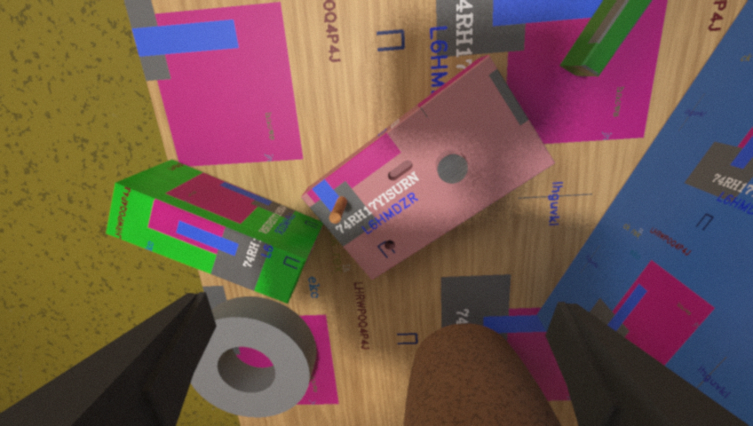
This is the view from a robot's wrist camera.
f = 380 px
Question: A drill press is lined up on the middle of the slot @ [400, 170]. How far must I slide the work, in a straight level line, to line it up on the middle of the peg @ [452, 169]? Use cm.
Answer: 2.2 centimeters

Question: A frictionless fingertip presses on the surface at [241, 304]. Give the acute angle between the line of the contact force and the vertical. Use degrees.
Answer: 90 deg

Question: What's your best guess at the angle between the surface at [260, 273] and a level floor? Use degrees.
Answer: 0 deg

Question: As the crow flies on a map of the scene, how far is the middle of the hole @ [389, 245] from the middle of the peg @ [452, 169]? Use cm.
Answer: 4.7 centimeters

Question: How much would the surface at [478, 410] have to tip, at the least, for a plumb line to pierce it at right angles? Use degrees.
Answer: 89 deg

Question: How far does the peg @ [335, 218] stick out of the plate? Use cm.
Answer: 2.1 centimeters

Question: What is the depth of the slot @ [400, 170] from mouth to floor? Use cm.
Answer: 0.7 centimeters

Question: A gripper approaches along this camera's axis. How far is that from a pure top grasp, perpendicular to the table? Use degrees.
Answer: 21 deg

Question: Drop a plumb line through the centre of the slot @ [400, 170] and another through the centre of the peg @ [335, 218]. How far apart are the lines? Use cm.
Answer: 3.0 centimeters

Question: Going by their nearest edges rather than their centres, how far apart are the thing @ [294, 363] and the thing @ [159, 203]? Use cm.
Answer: 3.2 centimeters

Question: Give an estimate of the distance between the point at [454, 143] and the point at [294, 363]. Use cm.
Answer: 14.1 centimeters

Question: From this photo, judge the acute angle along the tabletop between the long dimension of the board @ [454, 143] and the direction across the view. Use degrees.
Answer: 37 deg

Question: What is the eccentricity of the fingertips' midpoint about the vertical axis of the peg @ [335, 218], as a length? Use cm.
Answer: 2.1 centimeters

